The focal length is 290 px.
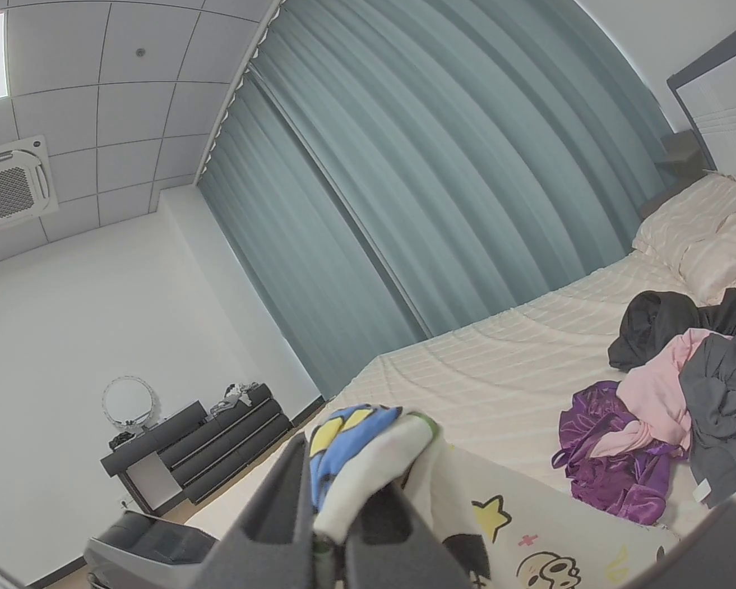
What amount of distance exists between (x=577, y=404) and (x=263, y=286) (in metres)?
2.783

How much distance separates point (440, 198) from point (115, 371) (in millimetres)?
3068

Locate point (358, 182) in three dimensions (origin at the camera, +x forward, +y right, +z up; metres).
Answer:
(1.805, -0.049, 0.720)

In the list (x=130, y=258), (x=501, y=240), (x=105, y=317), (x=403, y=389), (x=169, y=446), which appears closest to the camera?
(x=403, y=389)

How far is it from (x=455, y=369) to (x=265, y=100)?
2.302m

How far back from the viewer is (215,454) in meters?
2.103

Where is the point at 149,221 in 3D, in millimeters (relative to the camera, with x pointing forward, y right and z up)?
(2749, -2539, 858)

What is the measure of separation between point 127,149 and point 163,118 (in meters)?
0.432

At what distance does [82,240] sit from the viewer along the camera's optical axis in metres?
2.154

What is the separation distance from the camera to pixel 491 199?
1434 mm

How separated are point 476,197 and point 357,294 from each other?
1.079m

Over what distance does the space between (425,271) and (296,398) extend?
1.934 m

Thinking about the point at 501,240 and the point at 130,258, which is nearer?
the point at 501,240

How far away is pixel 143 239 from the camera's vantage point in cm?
263.8

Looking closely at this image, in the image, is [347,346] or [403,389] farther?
[347,346]

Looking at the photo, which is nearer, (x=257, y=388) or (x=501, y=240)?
(x=501, y=240)

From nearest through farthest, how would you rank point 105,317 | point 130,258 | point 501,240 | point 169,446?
point 501,240, point 169,446, point 105,317, point 130,258

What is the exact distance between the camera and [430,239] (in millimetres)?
1708

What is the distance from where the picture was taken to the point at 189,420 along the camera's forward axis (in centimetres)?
208.1

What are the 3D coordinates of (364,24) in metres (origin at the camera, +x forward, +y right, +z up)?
(1.329, 0.042, 1.592)

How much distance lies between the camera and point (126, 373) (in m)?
2.110

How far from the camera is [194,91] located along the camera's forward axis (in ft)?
5.861

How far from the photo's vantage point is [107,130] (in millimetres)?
1483
